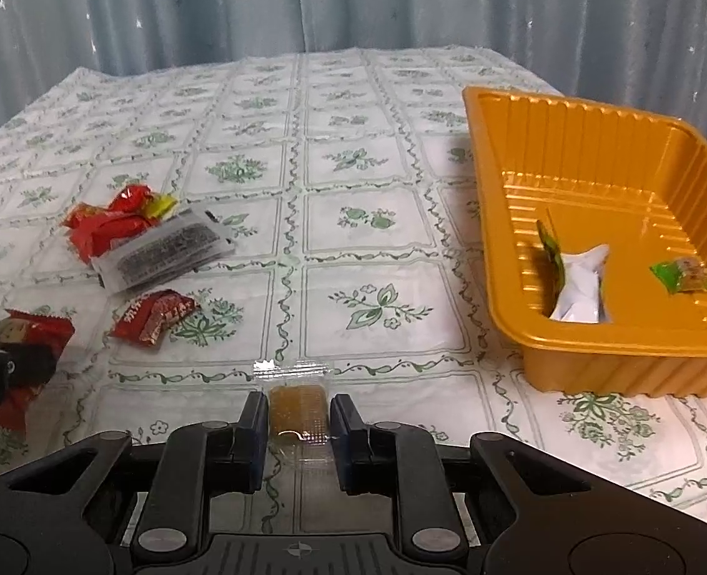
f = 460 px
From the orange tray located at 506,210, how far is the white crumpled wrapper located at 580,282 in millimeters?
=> 59
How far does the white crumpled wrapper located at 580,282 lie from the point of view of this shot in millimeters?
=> 222
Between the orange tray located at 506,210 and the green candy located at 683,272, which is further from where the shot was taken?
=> green candy
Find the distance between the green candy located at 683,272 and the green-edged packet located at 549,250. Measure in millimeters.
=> 97
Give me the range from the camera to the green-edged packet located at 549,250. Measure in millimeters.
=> 252
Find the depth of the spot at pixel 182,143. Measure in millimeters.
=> 424
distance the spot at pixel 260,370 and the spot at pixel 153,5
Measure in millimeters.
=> 785
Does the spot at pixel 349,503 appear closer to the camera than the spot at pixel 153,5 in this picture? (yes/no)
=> yes
